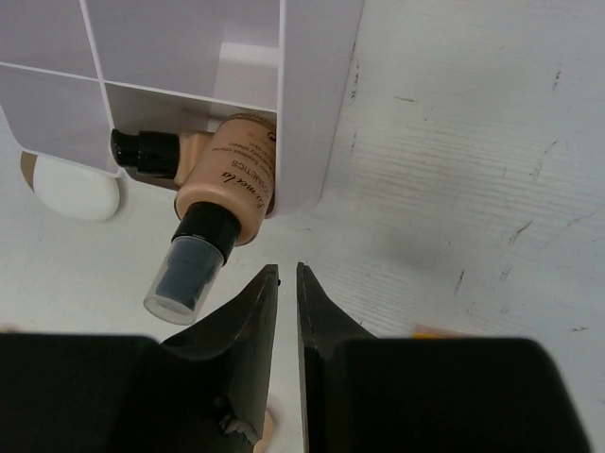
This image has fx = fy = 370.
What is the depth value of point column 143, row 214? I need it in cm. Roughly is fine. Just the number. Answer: 29
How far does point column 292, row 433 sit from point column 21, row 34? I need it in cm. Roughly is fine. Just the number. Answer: 31
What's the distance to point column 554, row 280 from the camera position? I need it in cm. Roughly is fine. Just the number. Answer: 20
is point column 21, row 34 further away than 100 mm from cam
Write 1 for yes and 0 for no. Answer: 1
